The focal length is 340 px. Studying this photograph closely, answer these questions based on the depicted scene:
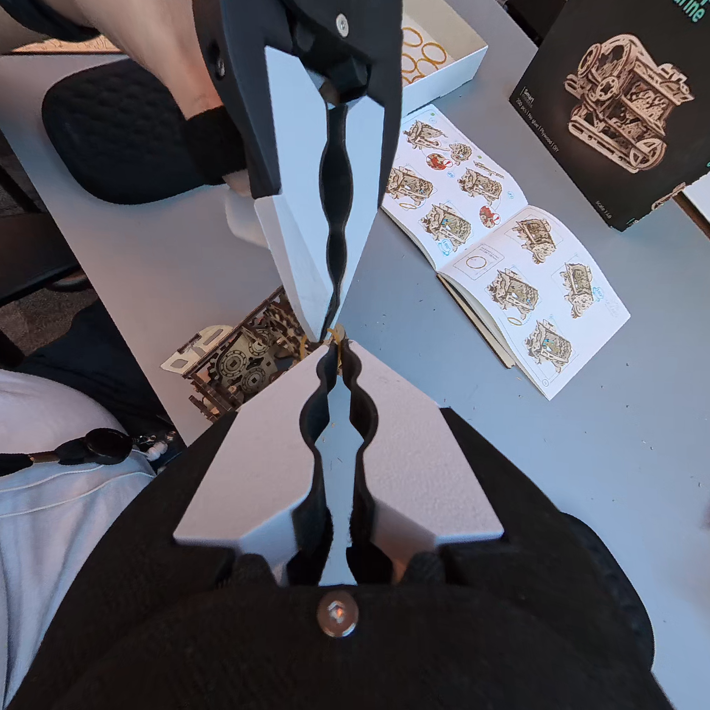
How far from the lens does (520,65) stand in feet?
1.465

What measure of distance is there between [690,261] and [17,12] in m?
0.575

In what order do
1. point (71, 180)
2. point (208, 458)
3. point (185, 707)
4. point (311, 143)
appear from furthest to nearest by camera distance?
1. point (71, 180)
2. point (311, 143)
3. point (208, 458)
4. point (185, 707)

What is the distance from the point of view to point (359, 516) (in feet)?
0.251

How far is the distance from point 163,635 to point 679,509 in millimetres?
404

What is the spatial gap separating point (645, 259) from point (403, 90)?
306 mm

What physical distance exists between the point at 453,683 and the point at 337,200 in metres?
0.158

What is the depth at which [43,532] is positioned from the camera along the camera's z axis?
0.197 meters

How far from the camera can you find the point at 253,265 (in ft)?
0.938

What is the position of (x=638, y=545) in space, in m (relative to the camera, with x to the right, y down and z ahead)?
(0.228, 0.155, 0.276)

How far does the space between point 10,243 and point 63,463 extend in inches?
10.74

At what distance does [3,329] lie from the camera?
0.890 meters

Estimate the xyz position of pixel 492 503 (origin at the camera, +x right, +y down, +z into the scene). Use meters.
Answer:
(0.028, 0.031, 0.069)

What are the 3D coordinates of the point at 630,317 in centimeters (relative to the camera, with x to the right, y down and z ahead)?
(27.3, -3.5, 35.4)

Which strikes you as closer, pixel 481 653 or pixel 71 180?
pixel 481 653

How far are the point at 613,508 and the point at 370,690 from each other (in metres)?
0.331

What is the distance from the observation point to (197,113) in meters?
0.137

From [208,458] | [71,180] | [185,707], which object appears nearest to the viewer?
[185,707]

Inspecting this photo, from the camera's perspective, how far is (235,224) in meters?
0.164

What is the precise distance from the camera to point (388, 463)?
0.078 metres

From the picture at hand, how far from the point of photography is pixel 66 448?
0.227 metres

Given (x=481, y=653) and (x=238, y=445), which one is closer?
(x=481, y=653)

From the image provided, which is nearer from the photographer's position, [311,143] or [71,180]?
[311,143]
